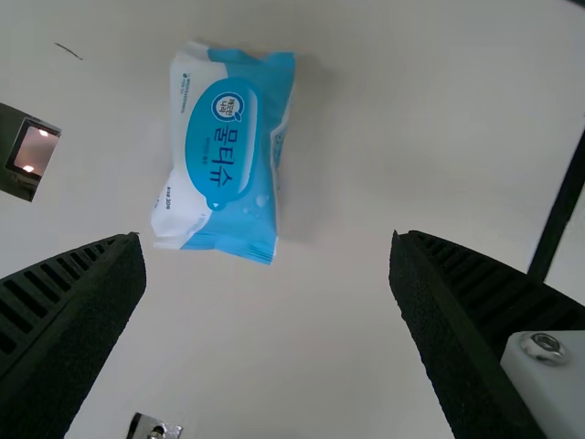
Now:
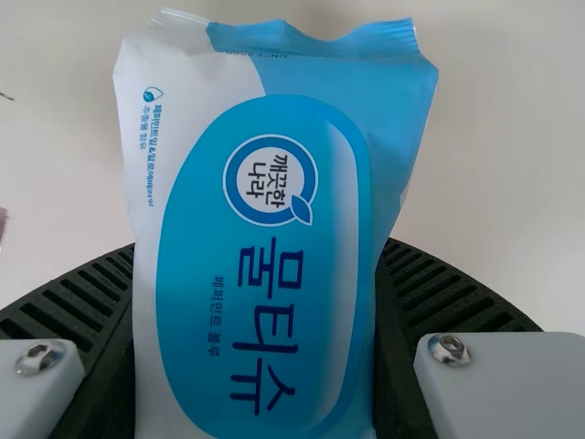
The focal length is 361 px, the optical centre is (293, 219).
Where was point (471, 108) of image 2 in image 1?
[374, 111]
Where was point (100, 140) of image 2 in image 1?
[130, 92]
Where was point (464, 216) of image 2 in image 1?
[363, 179]
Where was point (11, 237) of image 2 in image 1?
[57, 146]
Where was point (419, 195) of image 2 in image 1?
[334, 160]
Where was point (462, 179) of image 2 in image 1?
[363, 155]
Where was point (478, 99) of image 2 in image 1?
[379, 106]
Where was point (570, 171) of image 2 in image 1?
[433, 161]
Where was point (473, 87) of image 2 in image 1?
[376, 98]
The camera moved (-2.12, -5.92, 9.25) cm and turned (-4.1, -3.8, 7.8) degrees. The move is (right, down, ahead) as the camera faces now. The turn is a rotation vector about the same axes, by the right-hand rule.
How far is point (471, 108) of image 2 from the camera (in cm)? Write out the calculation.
In image 1: (374, 111)
Lens distortion: small
Corrected for the turn = (374, 111) rotated by (4.1, 3.8, -7.8) degrees = (384, 68)
Disparity in x = 384 - 471 = -87 px
Pixels from centre = 384 - 293 = 91 px
Depth = (focal length * move right - pixels from centre * move ahead) / disparity = (361 * (-2.12) - 91 * 9.25) / (-87) = (-765.32 - 841.75) / (-87) = -1607.07 / (-87) = 18.5 cm
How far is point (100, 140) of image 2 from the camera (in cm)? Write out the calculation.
In image 1: (130, 92)
Lens distortion: small
Corrected for the turn = (130, 92) rotated by (4.1, 3.8, -7.8) degrees = (137, 88)
Disparity in y = 88 - 140 = -52 px
Pixels from centre = 88 - 219 = -131 px
Depth = (focal length * move down - pixels from centre * move ahead) / disparity = (361 * (-5.92) - (-131) * 9.25) / (-52) = (-2137.12 - (-1211.75)) / (-52) = -925.37 / (-52) = 17.8 cm
